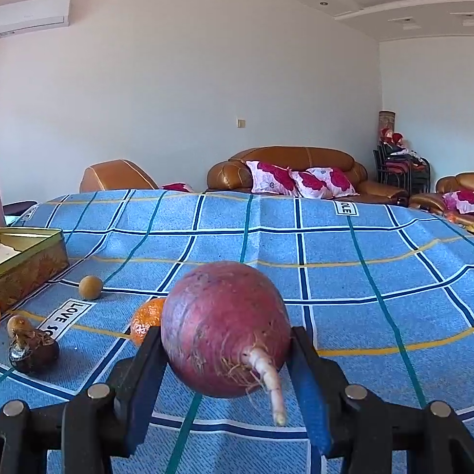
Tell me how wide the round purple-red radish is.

0.044 m

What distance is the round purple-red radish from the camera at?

0.092 m

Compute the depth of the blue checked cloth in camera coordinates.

0.233 m

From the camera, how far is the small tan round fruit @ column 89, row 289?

0.295 m

